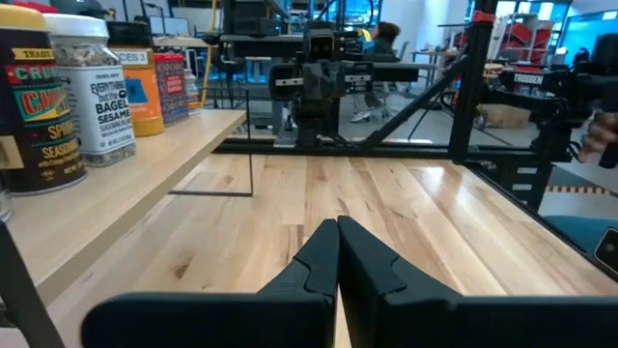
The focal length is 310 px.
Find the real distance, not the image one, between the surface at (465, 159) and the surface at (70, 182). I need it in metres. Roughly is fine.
0.77 metres
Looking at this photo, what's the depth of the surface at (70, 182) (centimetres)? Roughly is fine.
21 centimetres
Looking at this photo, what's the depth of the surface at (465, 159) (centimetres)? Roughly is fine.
75 centimetres
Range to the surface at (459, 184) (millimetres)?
618 millimetres
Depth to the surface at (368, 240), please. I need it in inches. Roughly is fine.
3 inches
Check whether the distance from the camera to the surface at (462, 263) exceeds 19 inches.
No
